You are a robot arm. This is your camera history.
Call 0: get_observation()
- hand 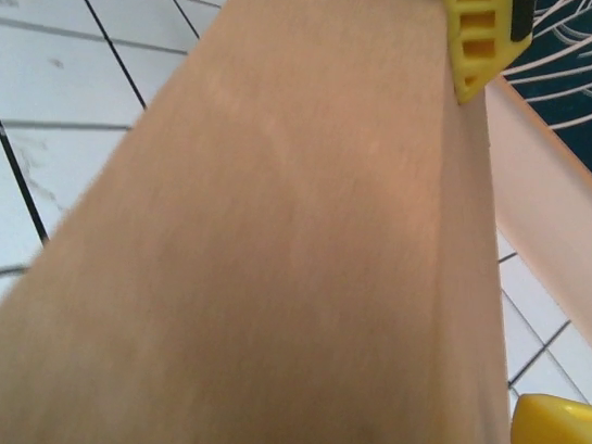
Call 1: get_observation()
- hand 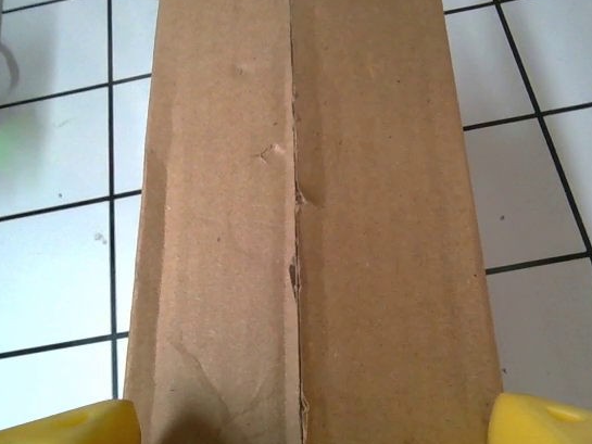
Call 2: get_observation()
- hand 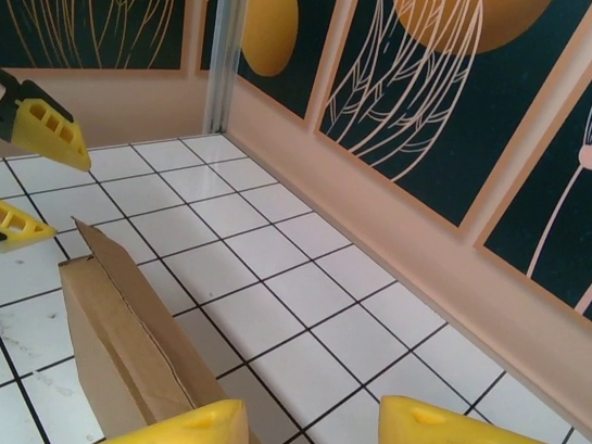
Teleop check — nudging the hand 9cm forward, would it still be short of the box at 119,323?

yes

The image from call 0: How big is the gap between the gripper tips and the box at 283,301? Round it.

approx. 5cm

